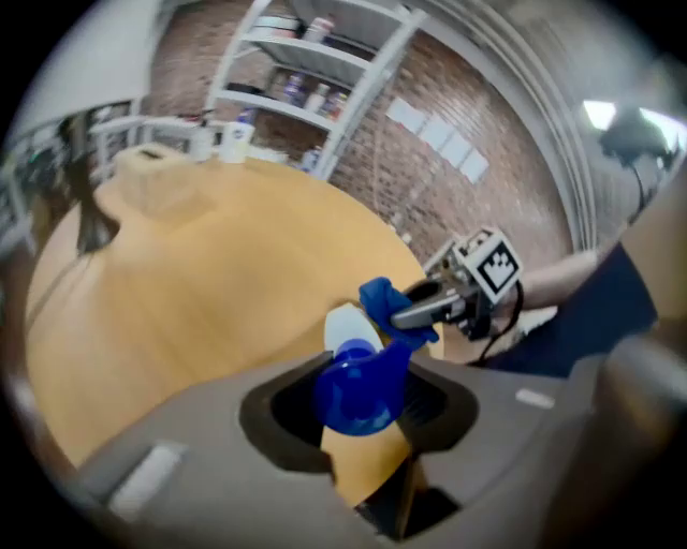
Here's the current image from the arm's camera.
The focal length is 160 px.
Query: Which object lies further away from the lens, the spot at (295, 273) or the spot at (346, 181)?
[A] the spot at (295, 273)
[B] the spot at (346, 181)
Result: B
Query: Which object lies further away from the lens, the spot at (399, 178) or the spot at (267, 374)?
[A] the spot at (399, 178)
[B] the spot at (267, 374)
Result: A
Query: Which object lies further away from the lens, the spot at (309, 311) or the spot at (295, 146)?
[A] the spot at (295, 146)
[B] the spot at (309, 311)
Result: A
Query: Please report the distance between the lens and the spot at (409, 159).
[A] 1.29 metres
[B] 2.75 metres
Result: A
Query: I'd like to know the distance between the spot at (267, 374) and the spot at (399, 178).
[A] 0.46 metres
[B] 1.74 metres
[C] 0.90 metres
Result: B
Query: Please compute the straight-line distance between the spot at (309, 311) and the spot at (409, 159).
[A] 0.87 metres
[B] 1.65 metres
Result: B
